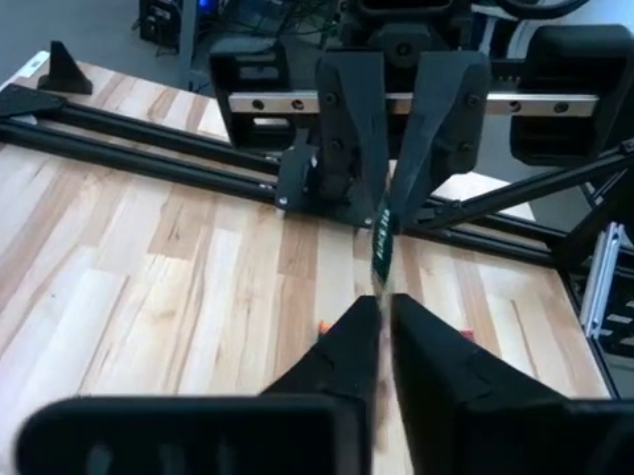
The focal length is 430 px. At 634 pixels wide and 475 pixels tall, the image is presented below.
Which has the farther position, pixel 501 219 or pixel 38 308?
pixel 501 219

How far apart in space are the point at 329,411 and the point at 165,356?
1.229 ft

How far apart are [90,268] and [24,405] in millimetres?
129

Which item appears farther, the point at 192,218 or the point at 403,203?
the point at 192,218

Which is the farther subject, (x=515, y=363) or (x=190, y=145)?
(x=190, y=145)

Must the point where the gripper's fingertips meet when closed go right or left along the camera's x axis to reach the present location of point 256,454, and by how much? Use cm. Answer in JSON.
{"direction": "left", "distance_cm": 2.3}

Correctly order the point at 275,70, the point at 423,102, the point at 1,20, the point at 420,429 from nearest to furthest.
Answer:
the point at 420,429 → the point at 423,102 → the point at 275,70 → the point at 1,20

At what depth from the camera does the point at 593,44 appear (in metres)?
0.163

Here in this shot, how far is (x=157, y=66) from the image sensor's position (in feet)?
6.897

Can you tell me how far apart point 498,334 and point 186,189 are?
407 mm

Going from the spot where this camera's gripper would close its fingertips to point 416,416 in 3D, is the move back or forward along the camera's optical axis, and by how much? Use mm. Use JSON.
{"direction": "back", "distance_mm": 31}

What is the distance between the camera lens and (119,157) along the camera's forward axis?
496 millimetres

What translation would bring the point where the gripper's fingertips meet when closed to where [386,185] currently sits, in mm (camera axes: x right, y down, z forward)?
(7, -39, 47)

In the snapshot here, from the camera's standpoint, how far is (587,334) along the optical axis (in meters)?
0.532

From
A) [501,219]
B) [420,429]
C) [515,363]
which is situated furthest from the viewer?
[501,219]

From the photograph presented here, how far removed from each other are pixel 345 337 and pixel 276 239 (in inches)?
16.62

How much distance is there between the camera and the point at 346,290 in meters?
0.476

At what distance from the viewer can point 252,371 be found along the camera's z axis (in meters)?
0.386

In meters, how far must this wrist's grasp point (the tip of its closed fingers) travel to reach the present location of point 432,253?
0.467

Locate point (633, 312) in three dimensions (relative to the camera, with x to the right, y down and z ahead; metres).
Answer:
(0.515, 0.122, 0.654)

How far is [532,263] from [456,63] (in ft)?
1.679

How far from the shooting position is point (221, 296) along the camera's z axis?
42.9 cm

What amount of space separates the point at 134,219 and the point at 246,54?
0.316 metres

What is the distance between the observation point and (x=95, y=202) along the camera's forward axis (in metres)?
0.466

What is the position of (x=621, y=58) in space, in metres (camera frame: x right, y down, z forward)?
(0.123, -0.073, 0.164)

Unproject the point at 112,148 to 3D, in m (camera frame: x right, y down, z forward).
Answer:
(-0.231, -0.101, 0.503)

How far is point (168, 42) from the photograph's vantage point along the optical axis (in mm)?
2164
